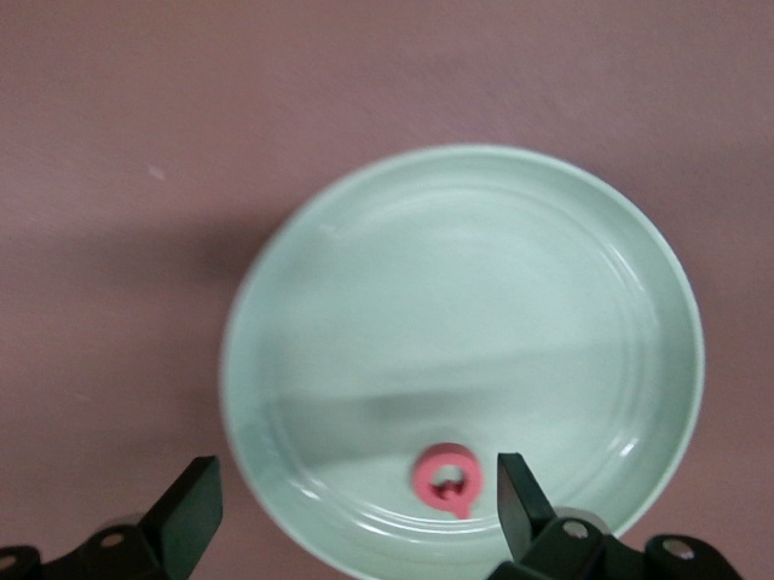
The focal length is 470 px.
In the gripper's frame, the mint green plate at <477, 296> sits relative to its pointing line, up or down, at 2 inches up.
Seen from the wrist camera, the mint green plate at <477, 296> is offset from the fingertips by 2 inches to the right.
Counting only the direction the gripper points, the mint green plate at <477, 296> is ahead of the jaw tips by 2 inches.
